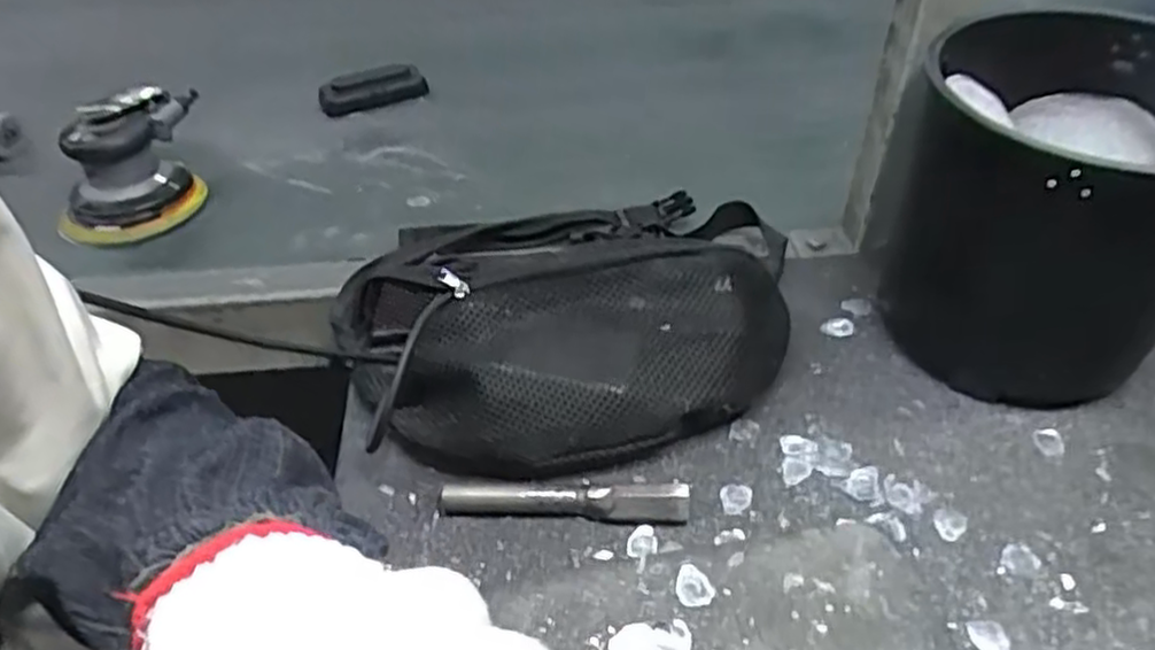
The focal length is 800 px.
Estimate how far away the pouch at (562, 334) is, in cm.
52.7
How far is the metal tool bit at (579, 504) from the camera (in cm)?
44.3
